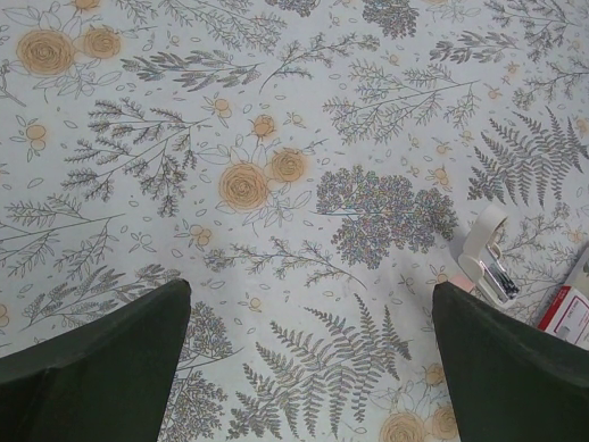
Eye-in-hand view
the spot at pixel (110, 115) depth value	352 mm.
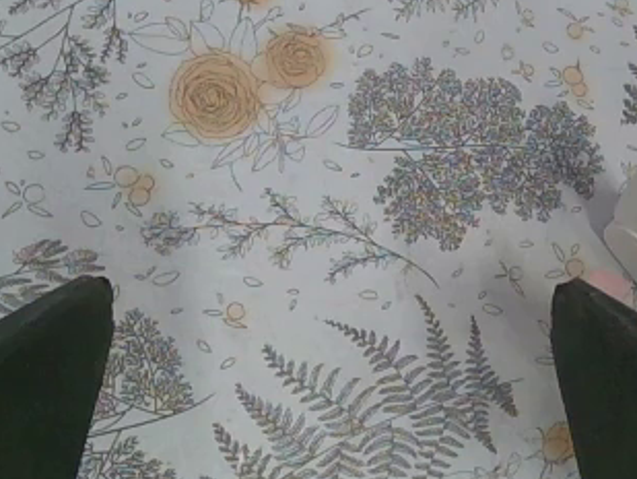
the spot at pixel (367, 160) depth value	361 mm.
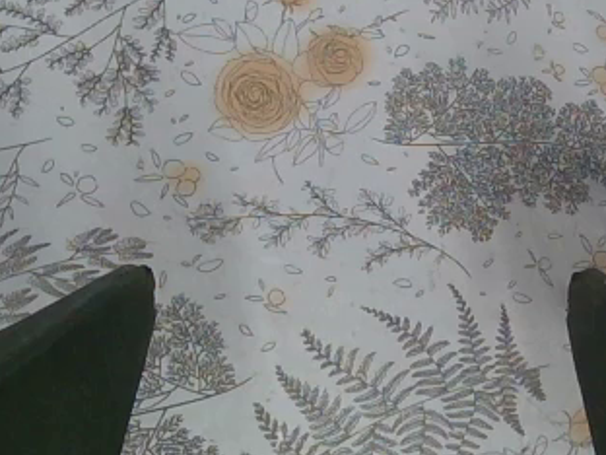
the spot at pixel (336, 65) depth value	355 mm.
